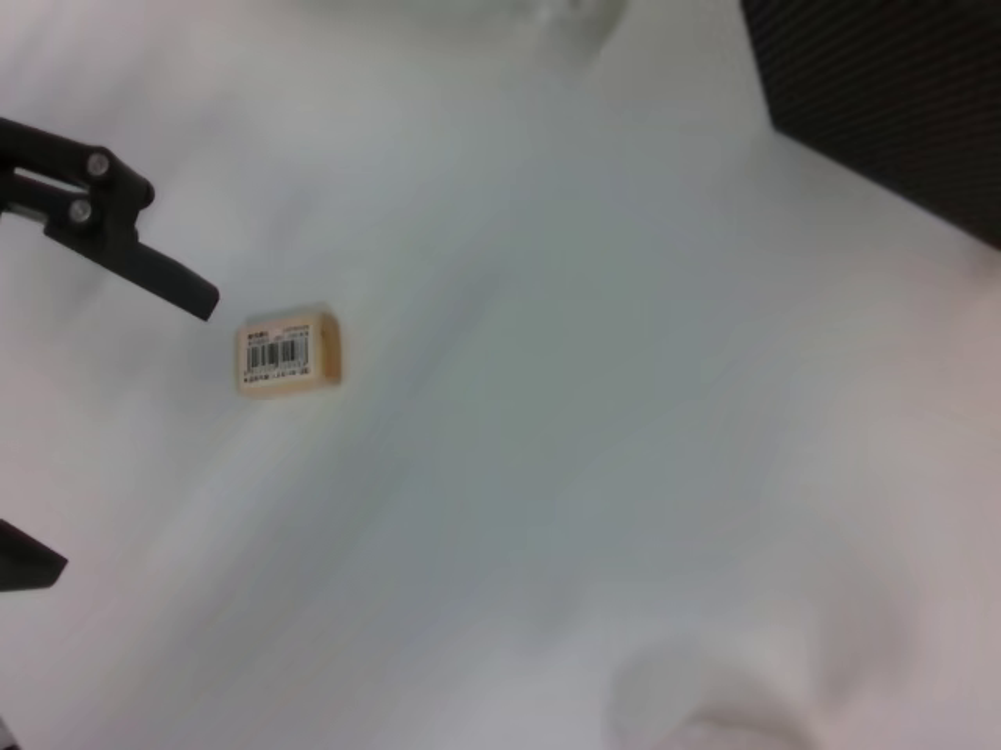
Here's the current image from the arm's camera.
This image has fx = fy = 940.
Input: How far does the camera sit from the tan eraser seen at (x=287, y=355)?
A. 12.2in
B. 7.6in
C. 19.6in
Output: A
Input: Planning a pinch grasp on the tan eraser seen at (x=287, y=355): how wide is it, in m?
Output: 0.026m
